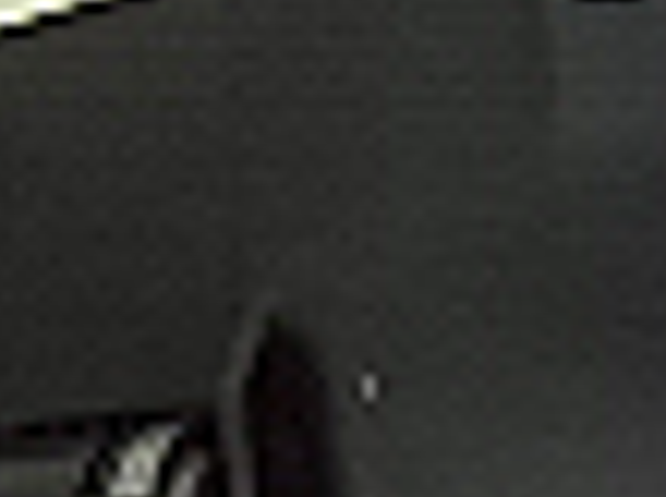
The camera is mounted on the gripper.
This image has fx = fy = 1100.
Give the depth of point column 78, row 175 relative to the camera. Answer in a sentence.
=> In camera coordinates, point column 78, row 175 has a depth of 57.0 centimetres.
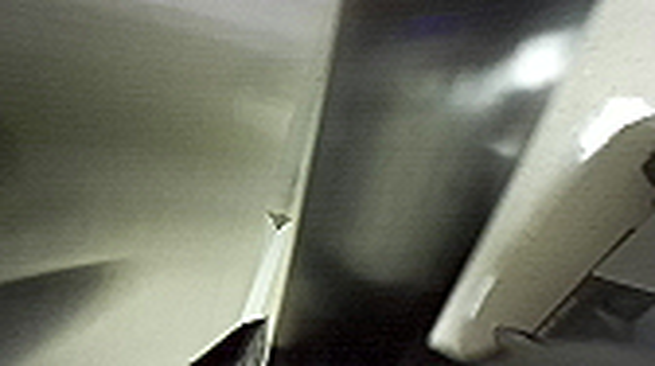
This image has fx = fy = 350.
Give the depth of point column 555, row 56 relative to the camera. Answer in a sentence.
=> In camera coordinates, point column 555, row 56 has a depth of 8.1 centimetres.
